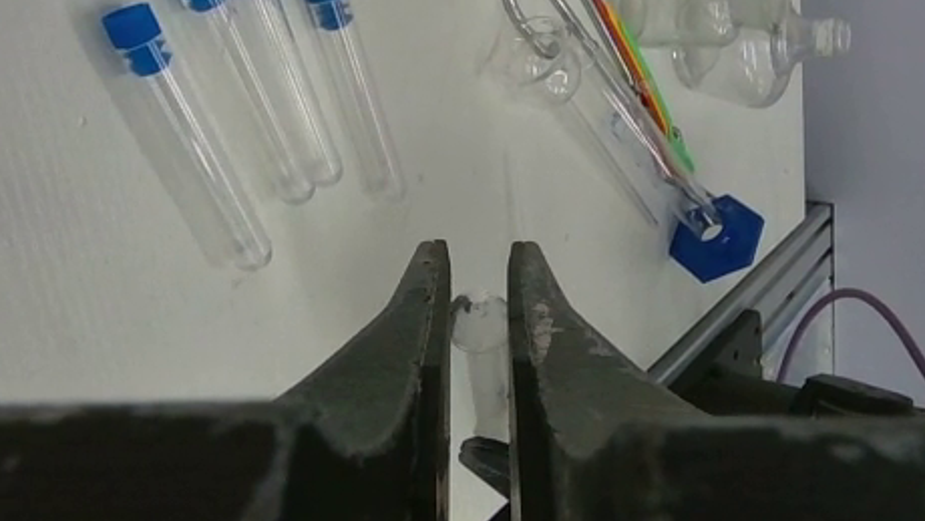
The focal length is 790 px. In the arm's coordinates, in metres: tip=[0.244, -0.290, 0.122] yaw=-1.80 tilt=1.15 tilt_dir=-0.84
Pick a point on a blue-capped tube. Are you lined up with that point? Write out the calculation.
Blue-capped tube: at (133, 29)
Where the gripper would land if lowered vertically: (167, 220)
Gap right in the image ≈ -0.015 m
Gap up in the image ≈ 0.050 m
Image right, in the arm's axes = (cos(yaw), sin(yaw)) = (cos(-1.80), sin(-1.80)) = (-0.227, -0.974)
Image up, in the arm's axes = (-sin(yaw), cos(yaw)) = (0.974, -0.227)
Move = gap right × image right + gap up × image up = -0.015 × (-0.227, -0.974) + 0.050 × (0.974, -0.227) = (0.052, 0.003) m
Target = tip + move = (0.244, -0.290) + (0.052, 0.003) = (0.296, -0.287) m
Distance to move = √(0.052² + 0.003²) = 0.052 m
Lined up (within 0.02 m)? 0.052 ≥ 0.02, so no
